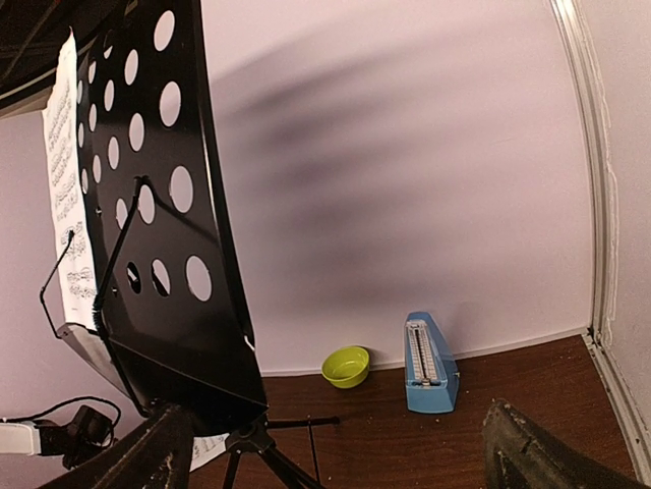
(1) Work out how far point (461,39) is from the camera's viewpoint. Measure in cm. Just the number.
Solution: 49.3
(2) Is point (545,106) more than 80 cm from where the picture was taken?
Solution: No.
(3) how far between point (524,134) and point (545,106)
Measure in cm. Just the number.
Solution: 6.7
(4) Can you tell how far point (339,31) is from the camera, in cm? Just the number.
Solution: 54.4
